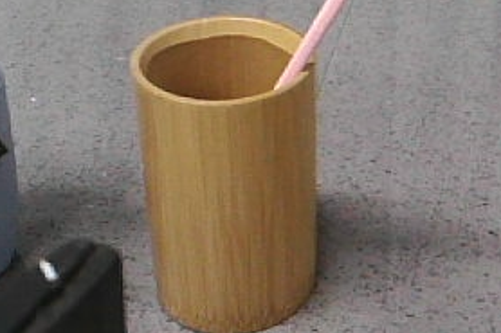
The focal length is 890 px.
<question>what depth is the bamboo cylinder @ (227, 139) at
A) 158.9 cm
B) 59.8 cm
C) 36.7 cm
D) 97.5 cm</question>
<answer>C</answer>
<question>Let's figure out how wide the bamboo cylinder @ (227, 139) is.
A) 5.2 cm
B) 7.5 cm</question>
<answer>B</answer>
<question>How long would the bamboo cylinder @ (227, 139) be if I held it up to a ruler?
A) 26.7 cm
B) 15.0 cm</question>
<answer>B</answer>
